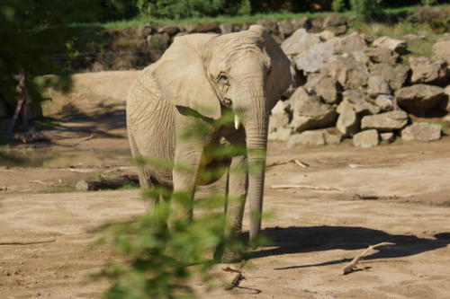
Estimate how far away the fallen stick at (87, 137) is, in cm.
4100.0
